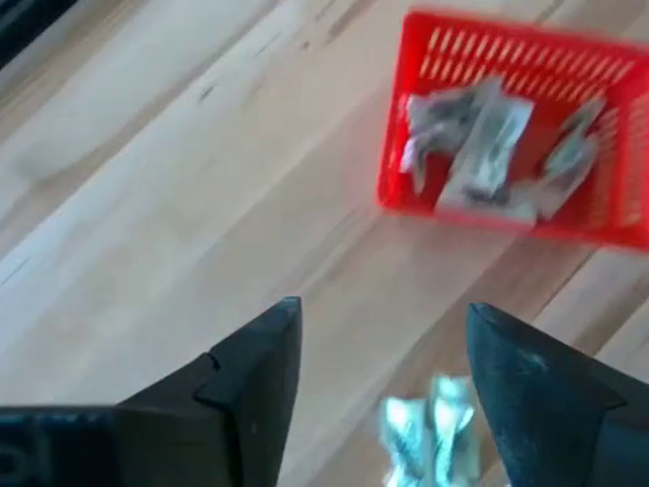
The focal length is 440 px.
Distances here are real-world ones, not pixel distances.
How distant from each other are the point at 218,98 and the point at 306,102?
58 millimetres

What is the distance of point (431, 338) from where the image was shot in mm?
271

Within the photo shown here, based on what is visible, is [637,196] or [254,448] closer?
[254,448]

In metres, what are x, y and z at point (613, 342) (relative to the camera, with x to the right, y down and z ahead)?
(0.185, 0.064, 0.267)

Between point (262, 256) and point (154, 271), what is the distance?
69 millimetres

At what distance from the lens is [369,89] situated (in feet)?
0.949

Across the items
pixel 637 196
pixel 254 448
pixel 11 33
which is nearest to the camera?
pixel 254 448

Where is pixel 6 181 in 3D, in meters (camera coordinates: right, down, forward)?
(-0.205, -0.040, 0.293)

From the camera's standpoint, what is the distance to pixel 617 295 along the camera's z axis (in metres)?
0.270

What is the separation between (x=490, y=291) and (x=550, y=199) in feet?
0.230

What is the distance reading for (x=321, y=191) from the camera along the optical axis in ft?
0.930

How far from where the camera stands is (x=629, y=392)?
0.060 meters

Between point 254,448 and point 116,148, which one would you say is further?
point 116,148

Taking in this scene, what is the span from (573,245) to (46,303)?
0.338 m

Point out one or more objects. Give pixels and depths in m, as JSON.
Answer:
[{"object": "basket", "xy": [526, 131], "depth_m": 0.280}, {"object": "crumpled packet", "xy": [430, 432], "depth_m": 0.259}]

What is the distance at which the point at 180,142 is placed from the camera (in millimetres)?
290

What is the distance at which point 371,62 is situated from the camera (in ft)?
0.955

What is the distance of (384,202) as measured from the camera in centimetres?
22.6
